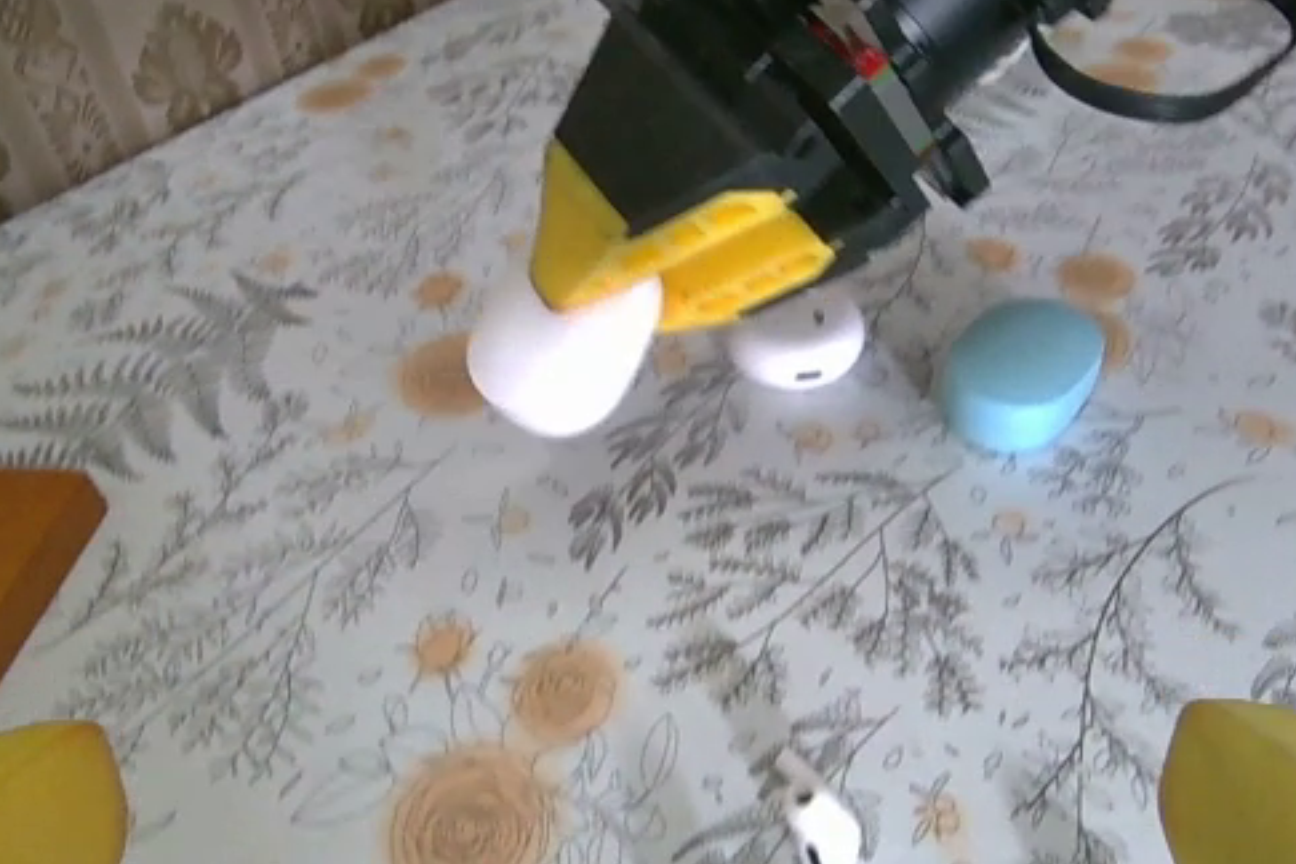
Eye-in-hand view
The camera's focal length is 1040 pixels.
**With the camera turning rightward, would whatever is at the centre of the current view leave the shot earlier or later than the pale blue case at (x=1022, y=369)?**
earlier

**Where, left or right, would the pale blue case at (x=1022, y=369) be in a left-right mirrored copy of the picture?**
left

